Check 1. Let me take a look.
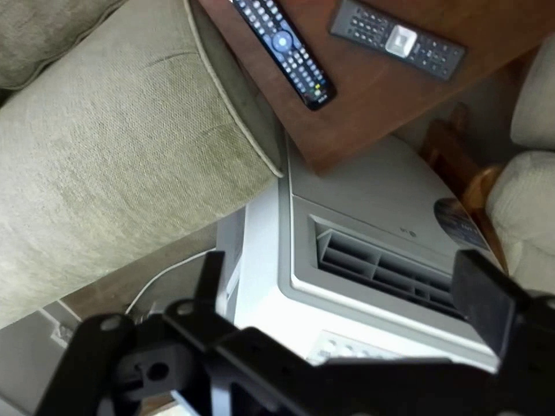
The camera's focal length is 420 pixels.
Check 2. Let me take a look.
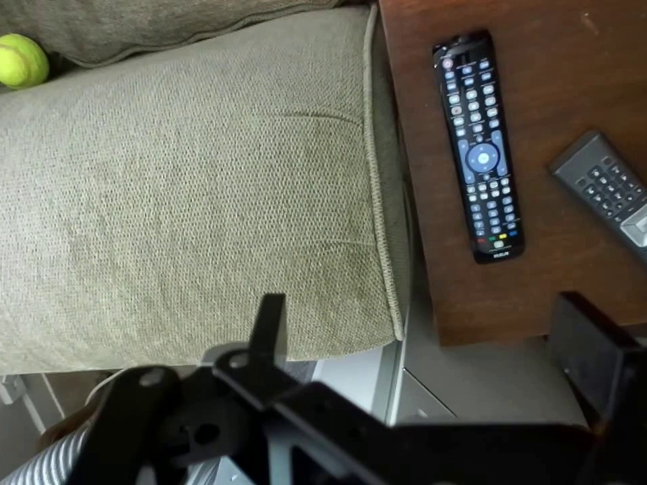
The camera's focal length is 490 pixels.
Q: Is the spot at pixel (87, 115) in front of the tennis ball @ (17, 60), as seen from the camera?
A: yes
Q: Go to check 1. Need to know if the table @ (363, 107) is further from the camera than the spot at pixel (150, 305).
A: no
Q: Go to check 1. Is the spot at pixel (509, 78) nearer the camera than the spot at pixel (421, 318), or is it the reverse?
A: the spot at pixel (421, 318)
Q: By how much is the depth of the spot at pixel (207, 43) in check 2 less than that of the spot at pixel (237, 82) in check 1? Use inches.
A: 3.6 inches
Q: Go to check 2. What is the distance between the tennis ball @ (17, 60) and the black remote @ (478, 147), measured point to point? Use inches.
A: approximately 21.7 inches
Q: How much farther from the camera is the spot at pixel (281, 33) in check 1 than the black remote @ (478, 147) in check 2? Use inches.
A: 5.1 inches
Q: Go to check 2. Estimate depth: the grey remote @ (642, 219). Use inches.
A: approximately 17.4 inches
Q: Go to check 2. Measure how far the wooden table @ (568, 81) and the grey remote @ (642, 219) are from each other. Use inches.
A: approximately 5.6 inches
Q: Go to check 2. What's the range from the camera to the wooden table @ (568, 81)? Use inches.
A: approximately 16.8 inches
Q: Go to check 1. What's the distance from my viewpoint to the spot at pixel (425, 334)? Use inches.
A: approximately 22.0 inches
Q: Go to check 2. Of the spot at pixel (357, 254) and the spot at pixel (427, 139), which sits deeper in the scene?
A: the spot at pixel (427, 139)
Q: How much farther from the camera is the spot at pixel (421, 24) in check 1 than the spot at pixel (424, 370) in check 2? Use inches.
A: 3.7 inches
